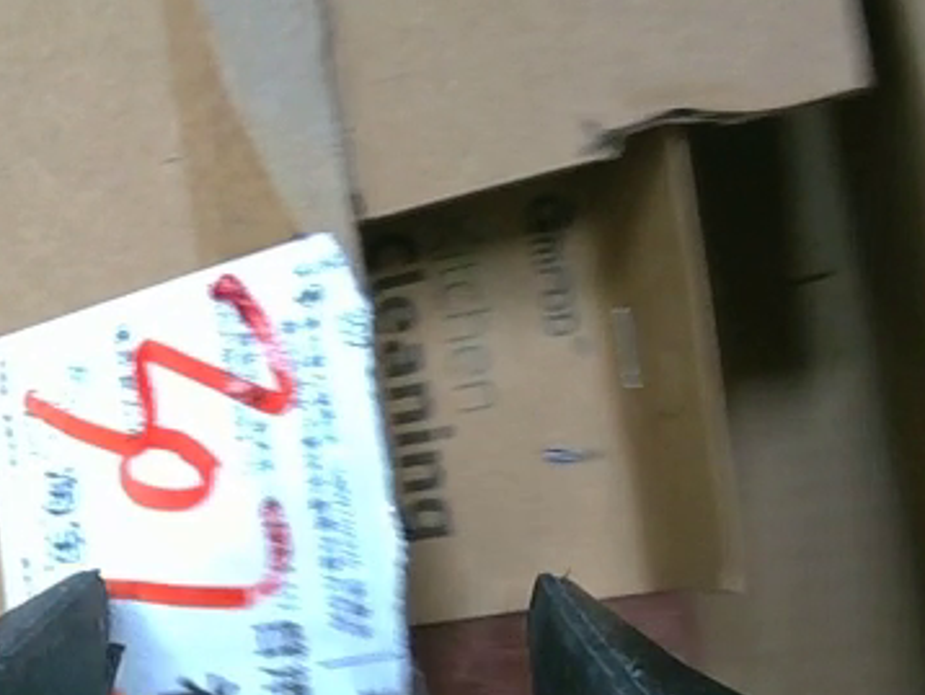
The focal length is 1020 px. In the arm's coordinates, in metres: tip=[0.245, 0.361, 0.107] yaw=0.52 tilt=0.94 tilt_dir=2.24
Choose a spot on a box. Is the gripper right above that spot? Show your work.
Box: pixel (530, 9)
Going straight down, the gripper lands at: (317, 601)
Offset right in the image ≈ 0.031 m
Offset up in the image ≈ 0.081 m
Image right, in the arm's axes = (cos(yaw), sin(yaw)) = (cos(0.52), sin(0.52)) = (0.868, 0.497)
Image up, in the arm's axes = (-sin(yaw), cos(yaw)) = (-0.497, 0.868)
Move = offset right × image right + offset up × image up = 0.031 × (0.868, 0.497) + 0.081 × (-0.497, 0.868) = (-0.013, 0.086) m
Goal = tip + move = (0.245, 0.361) + (-0.013, 0.086) = (0.232, 0.447) m
Distance to move = √((-0.013)² + 0.086²) = 0.087 m
Lined up (within 0.02 m)? 0.087 ≥ 0.02, so no
